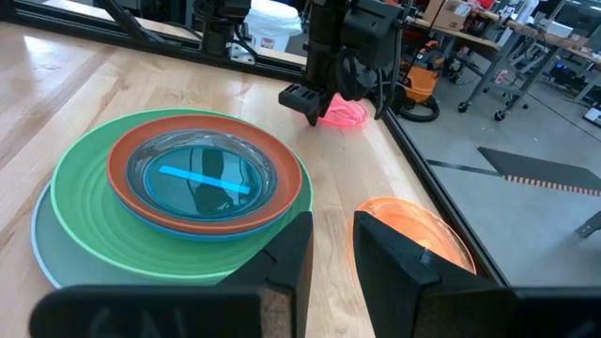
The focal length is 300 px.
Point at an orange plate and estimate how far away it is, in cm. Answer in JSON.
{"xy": [218, 123], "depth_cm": 38.7}
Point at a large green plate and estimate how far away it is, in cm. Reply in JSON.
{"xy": [163, 257], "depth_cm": 26.4}
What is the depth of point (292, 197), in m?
0.308
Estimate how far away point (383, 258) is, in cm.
7.5
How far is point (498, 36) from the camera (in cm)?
320.0
